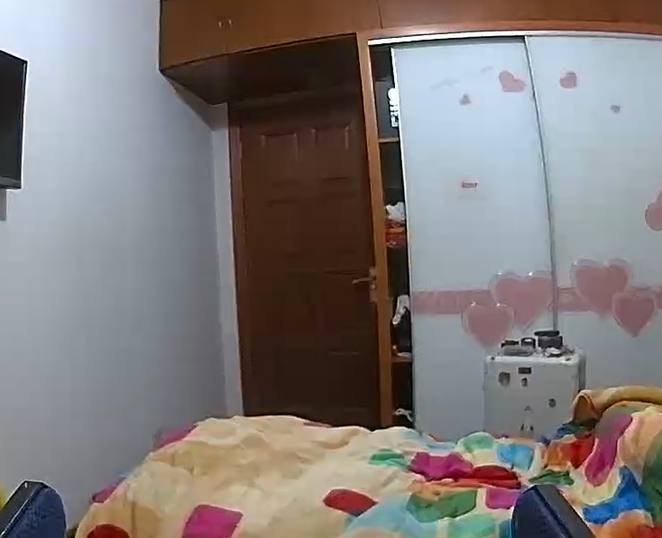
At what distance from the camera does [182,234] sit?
2796 millimetres

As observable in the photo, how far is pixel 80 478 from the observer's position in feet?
5.84

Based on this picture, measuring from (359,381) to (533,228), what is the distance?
1274 mm

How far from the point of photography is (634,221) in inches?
83.75

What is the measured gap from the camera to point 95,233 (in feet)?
6.74

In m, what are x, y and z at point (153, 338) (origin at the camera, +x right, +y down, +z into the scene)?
(-0.802, 0.306, 2.428)

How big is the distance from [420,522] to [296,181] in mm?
2515

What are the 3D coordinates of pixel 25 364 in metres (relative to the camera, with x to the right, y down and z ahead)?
(-0.984, 0.289, 1.592)

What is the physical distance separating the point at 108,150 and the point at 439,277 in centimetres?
149.3

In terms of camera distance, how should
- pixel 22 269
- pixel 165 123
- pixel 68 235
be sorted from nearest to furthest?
pixel 22 269 < pixel 68 235 < pixel 165 123

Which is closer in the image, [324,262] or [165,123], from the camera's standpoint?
[165,123]

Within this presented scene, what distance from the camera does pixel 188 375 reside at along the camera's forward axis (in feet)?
8.93

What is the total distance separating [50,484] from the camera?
5.323ft

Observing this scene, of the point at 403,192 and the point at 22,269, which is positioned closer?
the point at 22,269

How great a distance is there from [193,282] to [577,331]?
189.7 centimetres

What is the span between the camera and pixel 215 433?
1110 millimetres

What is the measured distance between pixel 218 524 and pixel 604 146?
214.7cm

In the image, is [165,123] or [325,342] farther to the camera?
[325,342]

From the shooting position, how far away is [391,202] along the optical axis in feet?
8.13

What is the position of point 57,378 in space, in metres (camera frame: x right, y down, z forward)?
(-0.950, 0.366, 1.748)

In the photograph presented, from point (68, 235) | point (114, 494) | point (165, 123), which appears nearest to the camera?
point (114, 494)

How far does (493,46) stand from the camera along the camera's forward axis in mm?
2311

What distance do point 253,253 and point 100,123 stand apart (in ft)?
4.20
